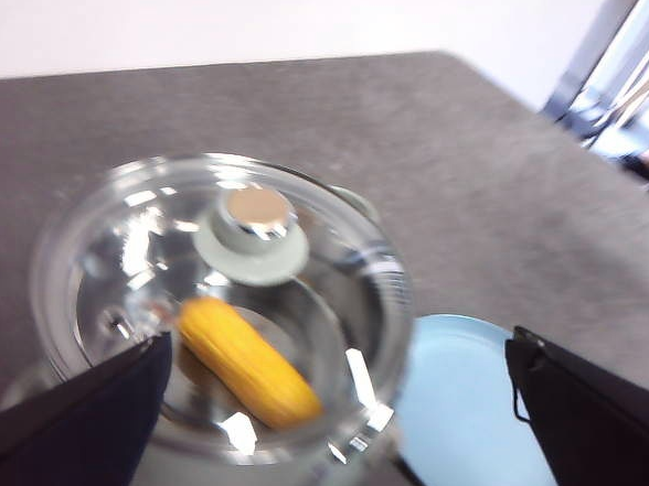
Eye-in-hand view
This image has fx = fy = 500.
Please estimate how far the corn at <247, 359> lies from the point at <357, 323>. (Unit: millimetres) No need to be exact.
98 mm
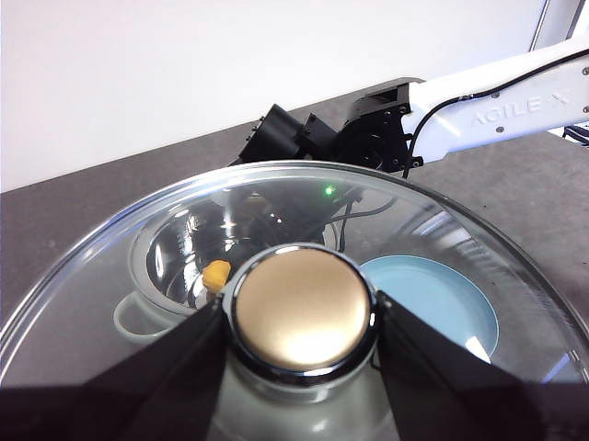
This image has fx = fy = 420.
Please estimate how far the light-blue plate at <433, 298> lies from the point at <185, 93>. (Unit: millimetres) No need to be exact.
655 mm
